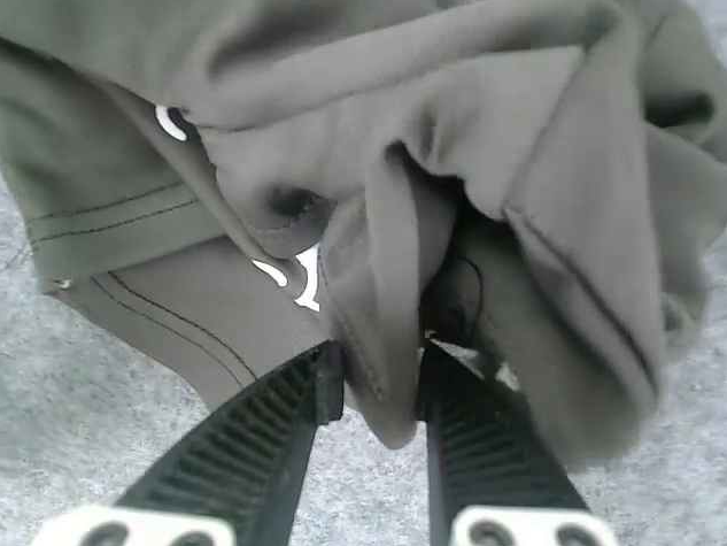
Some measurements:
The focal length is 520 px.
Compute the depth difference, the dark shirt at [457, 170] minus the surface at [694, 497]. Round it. -12 centimetres
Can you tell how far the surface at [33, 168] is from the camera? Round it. 15 centimetres
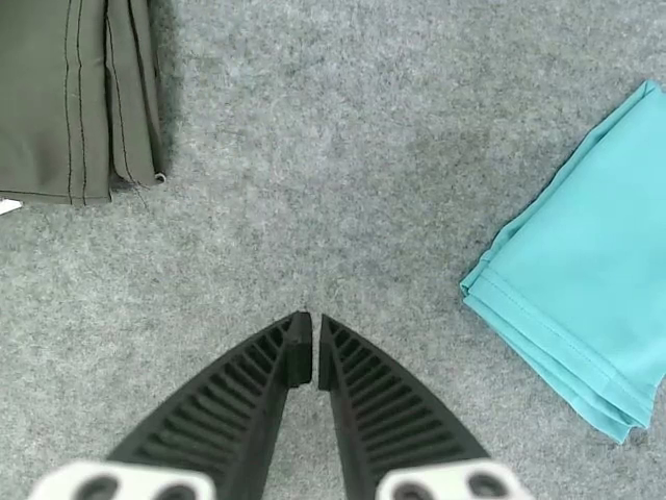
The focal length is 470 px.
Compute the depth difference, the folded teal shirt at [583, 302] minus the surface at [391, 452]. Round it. 19 centimetres
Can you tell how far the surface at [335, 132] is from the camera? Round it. 27 centimetres
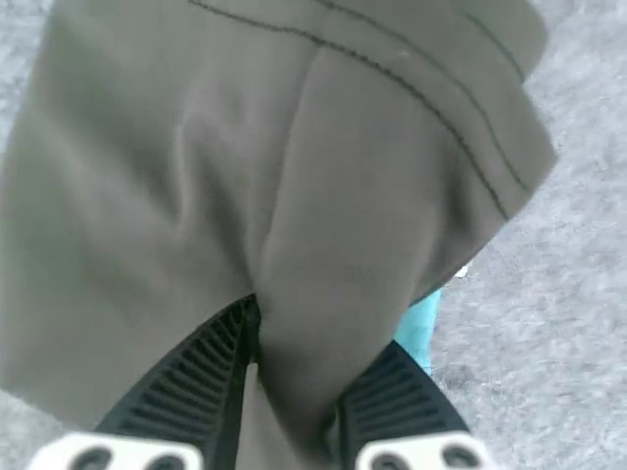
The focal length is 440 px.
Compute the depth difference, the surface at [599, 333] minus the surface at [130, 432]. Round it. 13 centimetres
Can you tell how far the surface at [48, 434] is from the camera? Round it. 19 centimetres
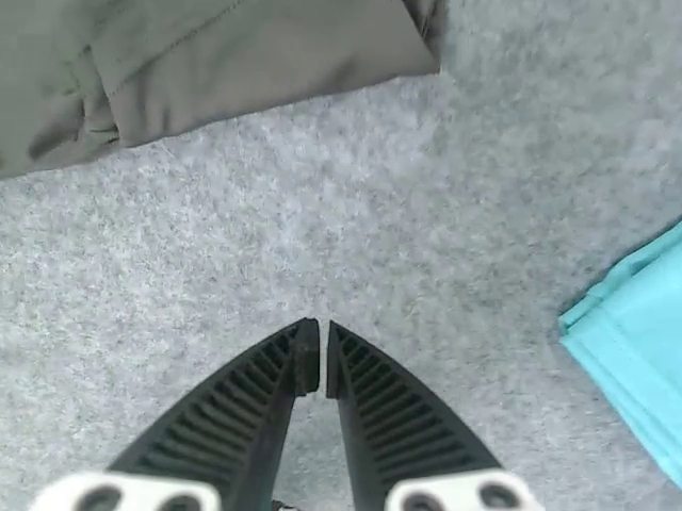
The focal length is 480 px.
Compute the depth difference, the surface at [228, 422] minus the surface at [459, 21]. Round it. -12 centimetres
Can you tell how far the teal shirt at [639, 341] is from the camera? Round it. 23 centimetres
